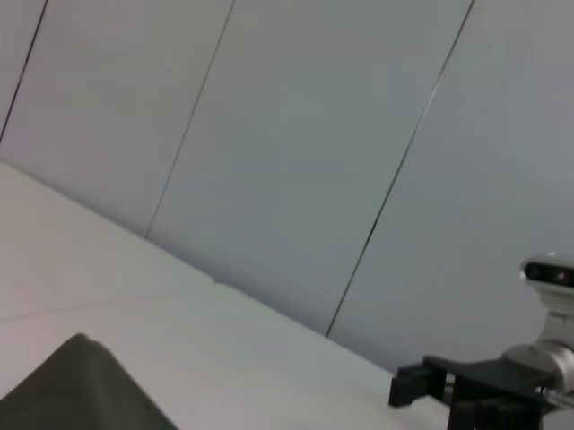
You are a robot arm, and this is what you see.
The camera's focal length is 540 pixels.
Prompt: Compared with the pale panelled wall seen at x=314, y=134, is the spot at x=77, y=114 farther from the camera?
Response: Yes

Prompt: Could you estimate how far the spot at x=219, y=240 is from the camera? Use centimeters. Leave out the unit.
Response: 95.7

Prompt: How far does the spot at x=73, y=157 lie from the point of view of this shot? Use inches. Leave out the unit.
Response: 41.3

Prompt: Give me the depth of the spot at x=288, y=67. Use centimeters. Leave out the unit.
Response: 91.7

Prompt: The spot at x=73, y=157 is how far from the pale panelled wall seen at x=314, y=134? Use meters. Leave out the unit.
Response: 0.473

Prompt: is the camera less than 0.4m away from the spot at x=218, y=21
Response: No

